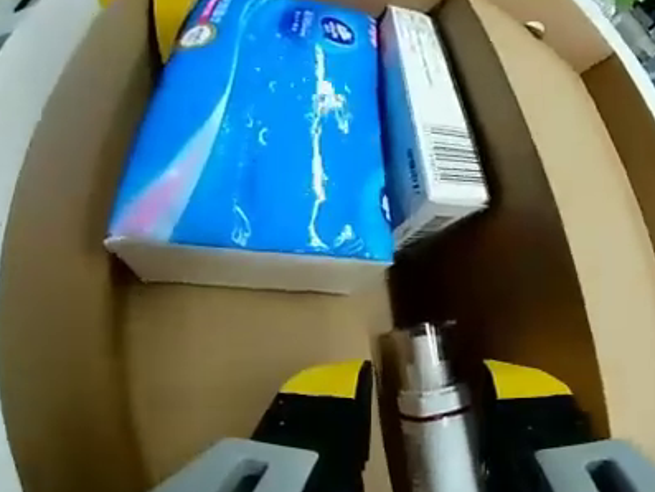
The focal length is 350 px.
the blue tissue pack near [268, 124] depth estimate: 113 millimetres
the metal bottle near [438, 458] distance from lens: 116 millimetres
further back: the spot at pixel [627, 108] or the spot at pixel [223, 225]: The spot at pixel [627, 108]
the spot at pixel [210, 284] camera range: 142 millimetres
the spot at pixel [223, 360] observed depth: 138 millimetres
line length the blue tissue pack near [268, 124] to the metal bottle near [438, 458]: 140 millimetres
